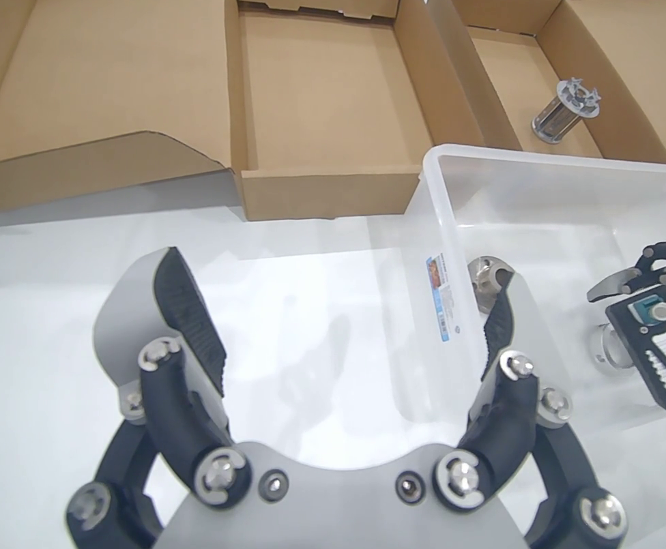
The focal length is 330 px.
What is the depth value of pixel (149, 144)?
189 millimeters.
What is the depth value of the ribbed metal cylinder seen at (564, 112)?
358 millimeters.
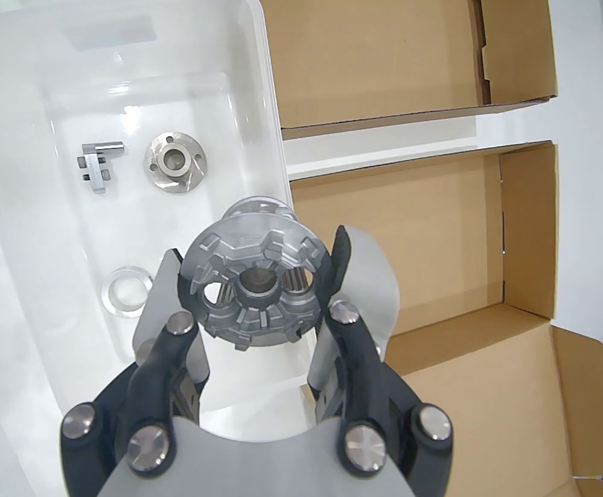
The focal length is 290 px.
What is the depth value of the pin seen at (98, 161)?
239 millimeters.
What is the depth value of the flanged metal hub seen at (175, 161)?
259 millimeters.
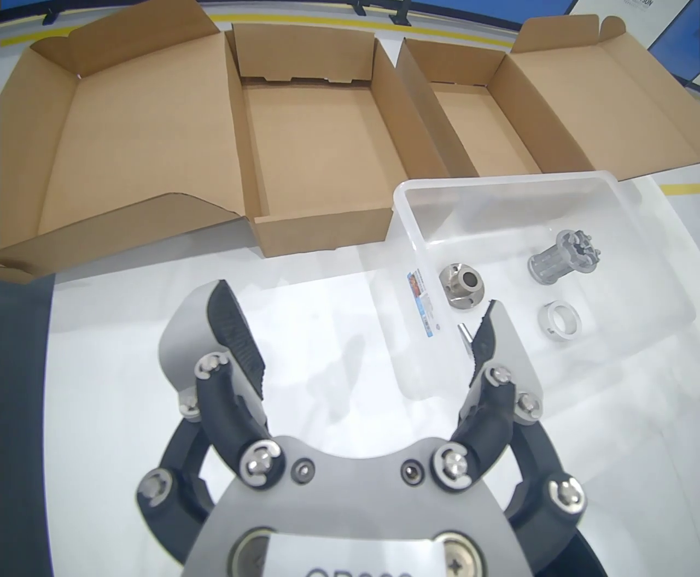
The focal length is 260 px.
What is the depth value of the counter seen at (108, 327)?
239 millimeters.
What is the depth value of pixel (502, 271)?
334 millimeters.
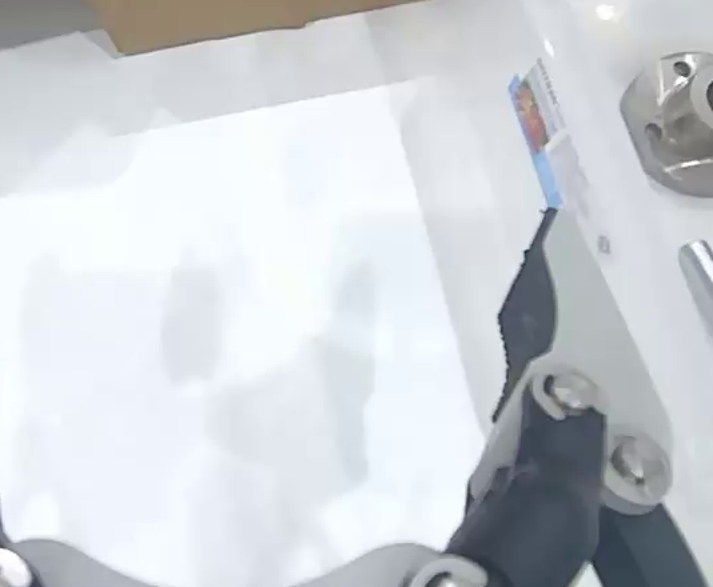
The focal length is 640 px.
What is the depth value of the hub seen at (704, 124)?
249 millimeters.
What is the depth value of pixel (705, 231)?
260 millimeters.
